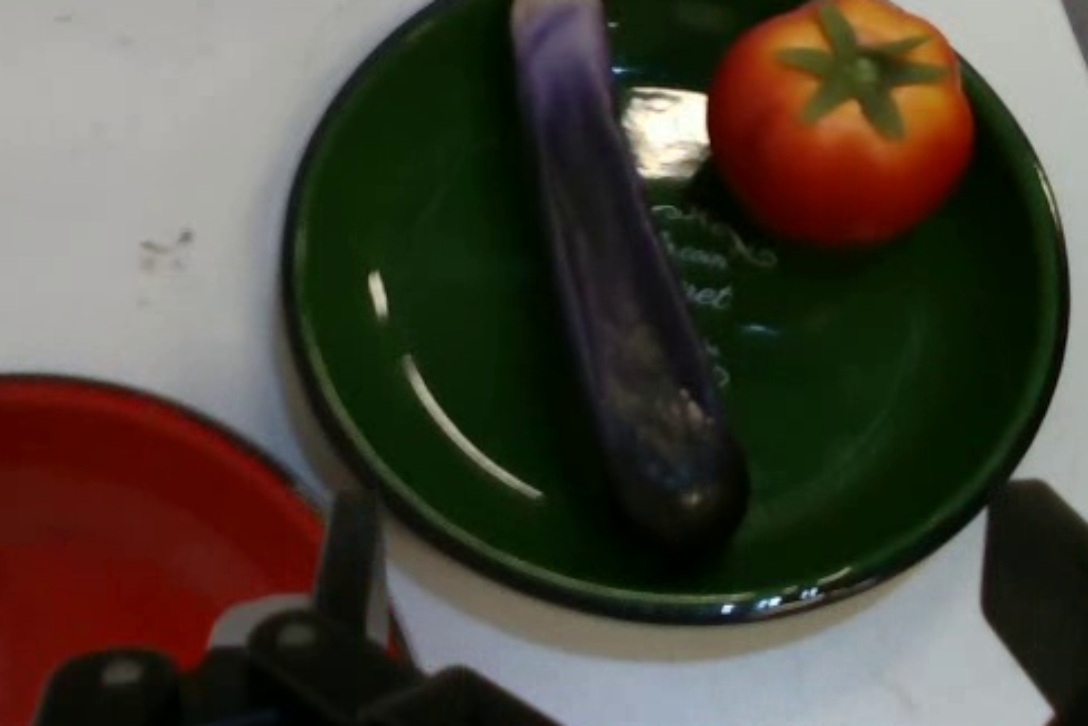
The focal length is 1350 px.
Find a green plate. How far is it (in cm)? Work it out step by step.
Pixel: (888, 371)
Edge pixels: (284, 280), (1066, 280)
Size in the image = 1066 - 284 = 782 px
Real size ~ 22.2 cm
Depth = focal length * real size / size in the image = 1350 * 22.2 / 782 = 38.3 cm
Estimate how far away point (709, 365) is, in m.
0.371
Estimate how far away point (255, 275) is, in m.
0.432
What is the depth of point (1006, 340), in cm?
38.7
